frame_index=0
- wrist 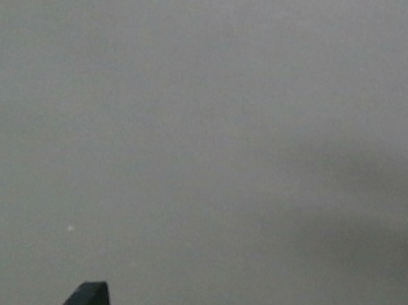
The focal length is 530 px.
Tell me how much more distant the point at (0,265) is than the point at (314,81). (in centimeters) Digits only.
15.6
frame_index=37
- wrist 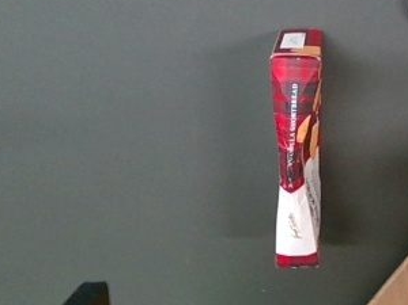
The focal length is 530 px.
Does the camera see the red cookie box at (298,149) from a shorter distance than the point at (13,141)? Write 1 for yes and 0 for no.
1
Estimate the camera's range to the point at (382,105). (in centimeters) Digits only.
52.1
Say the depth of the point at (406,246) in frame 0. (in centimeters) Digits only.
54.8
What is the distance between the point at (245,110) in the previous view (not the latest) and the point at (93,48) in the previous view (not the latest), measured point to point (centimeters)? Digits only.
17.5
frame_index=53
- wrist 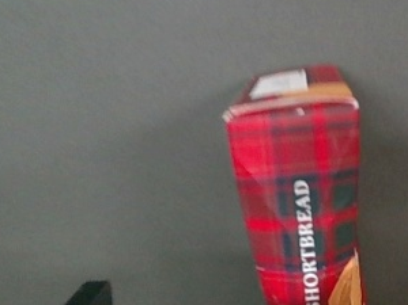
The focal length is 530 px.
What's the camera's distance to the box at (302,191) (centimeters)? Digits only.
15.1
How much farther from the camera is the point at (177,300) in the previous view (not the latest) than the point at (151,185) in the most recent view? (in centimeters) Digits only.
39.8
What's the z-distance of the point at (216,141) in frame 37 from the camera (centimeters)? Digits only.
57.3
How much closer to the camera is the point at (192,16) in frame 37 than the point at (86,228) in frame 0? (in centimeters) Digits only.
12.0
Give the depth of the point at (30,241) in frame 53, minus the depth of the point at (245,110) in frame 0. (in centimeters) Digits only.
-26.7
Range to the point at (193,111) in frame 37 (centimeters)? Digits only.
56.3
